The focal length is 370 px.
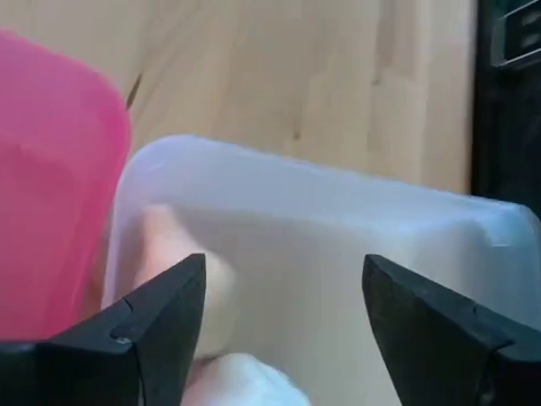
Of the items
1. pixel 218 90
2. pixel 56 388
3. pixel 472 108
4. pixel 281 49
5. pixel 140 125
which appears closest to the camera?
pixel 56 388

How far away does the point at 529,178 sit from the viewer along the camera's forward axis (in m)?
0.261

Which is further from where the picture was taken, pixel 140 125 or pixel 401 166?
pixel 401 166

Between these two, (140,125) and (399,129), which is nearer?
(140,125)

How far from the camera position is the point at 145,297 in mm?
76

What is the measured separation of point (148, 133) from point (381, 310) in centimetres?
12.6

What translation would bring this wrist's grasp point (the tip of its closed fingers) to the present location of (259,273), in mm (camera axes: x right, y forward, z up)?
(-7, 75, -15)

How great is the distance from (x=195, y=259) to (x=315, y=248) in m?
0.115

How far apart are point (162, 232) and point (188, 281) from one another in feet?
0.239

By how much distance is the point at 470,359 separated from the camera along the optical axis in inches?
2.57

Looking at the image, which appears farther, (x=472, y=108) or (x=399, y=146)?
(x=472, y=108)

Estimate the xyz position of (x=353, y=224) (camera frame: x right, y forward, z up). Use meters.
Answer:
(0.047, 0.216, -0.013)

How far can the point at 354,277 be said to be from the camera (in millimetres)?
213

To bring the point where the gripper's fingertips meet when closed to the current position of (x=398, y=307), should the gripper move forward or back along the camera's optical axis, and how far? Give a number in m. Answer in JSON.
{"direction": "back", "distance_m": 0.023}

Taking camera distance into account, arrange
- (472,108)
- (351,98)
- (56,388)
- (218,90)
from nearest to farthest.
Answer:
(56,388), (218,90), (351,98), (472,108)

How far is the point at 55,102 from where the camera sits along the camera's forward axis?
148mm

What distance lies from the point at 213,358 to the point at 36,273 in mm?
82

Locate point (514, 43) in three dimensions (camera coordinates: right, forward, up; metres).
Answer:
(0.175, 0.278, 0.115)

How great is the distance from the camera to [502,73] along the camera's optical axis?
28.2cm

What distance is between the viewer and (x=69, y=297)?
14.1 centimetres

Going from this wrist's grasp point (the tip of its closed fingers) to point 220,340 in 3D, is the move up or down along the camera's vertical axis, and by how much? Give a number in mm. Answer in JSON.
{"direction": "down", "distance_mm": 42}

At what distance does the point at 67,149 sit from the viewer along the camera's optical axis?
5.83 inches

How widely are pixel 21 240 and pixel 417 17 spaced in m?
0.285

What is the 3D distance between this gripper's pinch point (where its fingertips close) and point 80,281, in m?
0.086

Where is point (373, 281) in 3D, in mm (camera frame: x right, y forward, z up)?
(27, 99, -21)

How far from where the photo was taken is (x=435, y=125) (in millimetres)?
265

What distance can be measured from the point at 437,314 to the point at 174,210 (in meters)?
0.122
